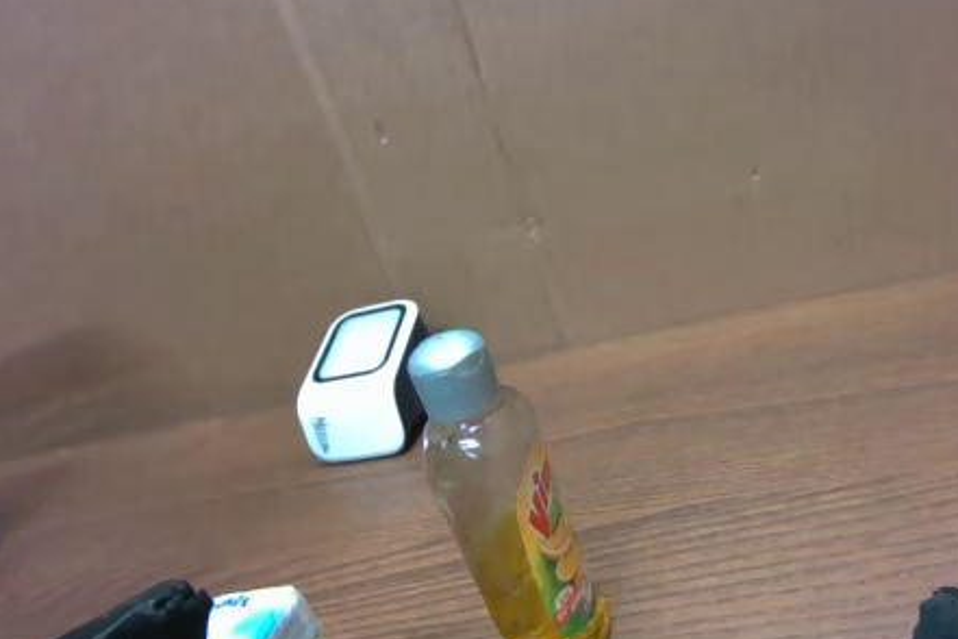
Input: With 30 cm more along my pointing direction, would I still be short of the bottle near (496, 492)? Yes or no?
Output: No
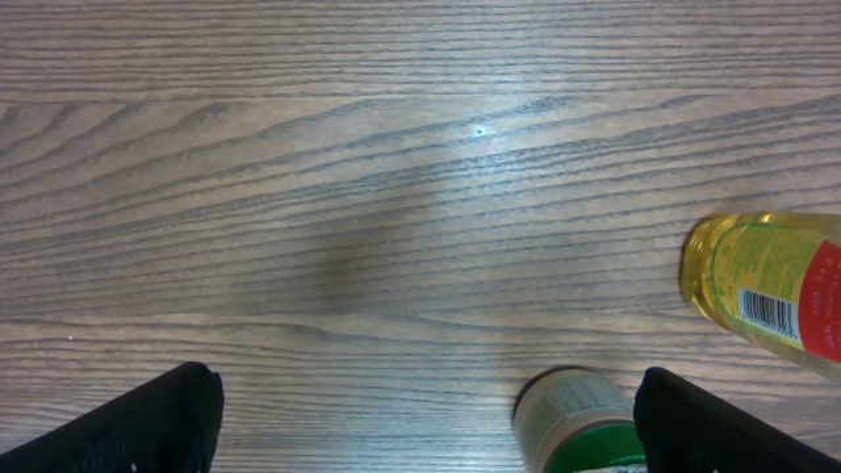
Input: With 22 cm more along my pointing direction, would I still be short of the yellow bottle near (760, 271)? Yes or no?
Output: No
